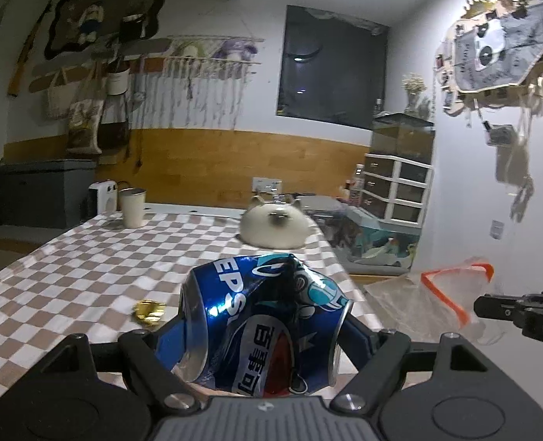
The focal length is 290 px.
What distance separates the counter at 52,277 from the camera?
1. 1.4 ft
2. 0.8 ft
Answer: 1.
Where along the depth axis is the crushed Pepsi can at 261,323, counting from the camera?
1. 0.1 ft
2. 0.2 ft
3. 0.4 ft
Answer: 3.
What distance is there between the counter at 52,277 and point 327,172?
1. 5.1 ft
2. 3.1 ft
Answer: 1.
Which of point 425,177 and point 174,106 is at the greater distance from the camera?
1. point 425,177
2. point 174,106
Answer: 2.
